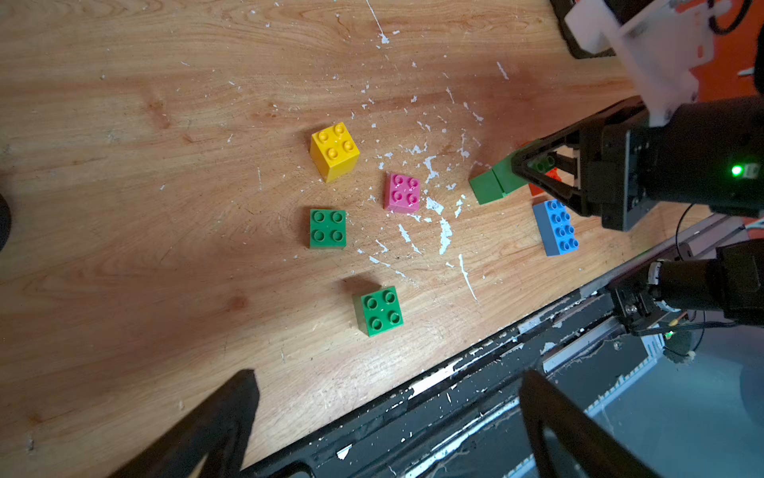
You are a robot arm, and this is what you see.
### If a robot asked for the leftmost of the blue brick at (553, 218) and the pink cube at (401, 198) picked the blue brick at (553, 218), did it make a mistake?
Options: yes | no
yes

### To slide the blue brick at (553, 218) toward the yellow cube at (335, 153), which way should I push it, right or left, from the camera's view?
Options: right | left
left

